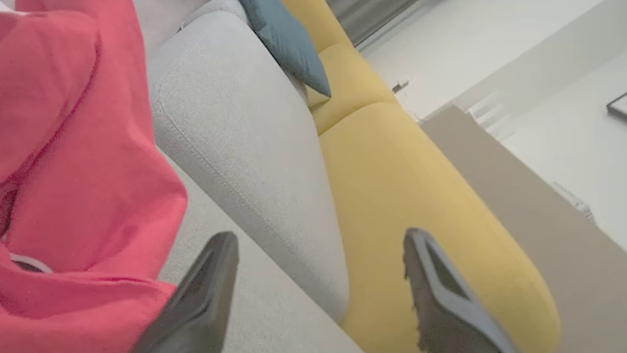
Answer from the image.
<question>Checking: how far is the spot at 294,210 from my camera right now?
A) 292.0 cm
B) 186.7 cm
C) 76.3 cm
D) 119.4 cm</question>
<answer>C</answer>
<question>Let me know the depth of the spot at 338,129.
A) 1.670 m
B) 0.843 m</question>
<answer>A</answer>
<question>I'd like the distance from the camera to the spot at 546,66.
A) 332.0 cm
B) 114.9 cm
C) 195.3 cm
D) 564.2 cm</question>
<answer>C</answer>
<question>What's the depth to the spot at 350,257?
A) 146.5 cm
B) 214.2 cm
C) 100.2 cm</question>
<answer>C</answer>
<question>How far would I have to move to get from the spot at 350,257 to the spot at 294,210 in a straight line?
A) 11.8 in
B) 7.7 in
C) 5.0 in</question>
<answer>A</answer>
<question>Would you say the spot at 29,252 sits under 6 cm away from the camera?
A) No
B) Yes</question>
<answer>A</answer>
